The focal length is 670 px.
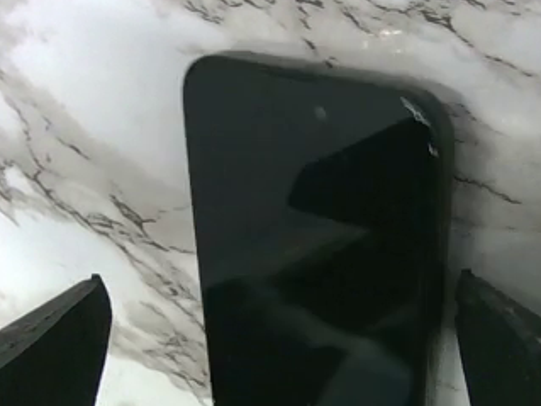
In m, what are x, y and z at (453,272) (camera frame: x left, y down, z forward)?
(-0.042, 0.016, 0.150)

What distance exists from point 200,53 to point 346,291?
0.226 ft

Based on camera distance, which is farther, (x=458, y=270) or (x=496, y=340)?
(x=458, y=270)

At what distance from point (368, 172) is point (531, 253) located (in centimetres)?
3.8

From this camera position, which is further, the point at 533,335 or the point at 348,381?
the point at 348,381

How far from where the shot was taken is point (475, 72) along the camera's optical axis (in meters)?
0.130

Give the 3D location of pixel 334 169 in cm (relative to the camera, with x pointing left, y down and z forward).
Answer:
(-1.4, -0.7, 14.5)

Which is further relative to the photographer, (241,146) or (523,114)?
(241,146)

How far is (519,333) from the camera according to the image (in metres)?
0.105

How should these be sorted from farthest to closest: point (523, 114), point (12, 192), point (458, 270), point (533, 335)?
point (12, 192)
point (458, 270)
point (523, 114)
point (533, 335)

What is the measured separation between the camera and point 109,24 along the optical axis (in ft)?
0.596

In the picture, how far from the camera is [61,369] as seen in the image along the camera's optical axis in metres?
0.124

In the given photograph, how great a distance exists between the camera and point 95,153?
205 millimetres

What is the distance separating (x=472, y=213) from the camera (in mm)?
141

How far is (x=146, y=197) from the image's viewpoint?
200mm

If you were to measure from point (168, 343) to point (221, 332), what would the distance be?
0.039 meters

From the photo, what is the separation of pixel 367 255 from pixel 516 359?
0.050 metres

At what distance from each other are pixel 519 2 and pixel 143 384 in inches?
7.12

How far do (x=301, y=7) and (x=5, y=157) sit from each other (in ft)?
0.436

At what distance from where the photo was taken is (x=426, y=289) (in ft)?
0.470

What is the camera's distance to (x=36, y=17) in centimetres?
19.7

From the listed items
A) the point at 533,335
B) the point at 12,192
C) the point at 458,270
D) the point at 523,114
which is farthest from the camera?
the point at 12,192

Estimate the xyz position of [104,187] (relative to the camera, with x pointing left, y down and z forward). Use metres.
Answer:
(0.051, -0.005, 0.210)
